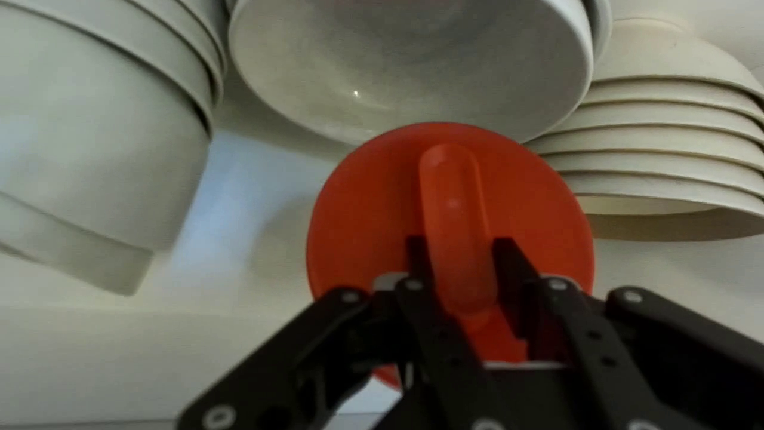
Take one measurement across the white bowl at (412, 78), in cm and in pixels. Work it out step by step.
True span ~ 17.4 cm
Edge pixels: (237, 73), (591, 73)
Span in the image = 591 - 237 = 354 px
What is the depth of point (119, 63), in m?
0.166
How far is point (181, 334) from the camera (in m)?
0.302
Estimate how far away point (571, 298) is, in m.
0.119
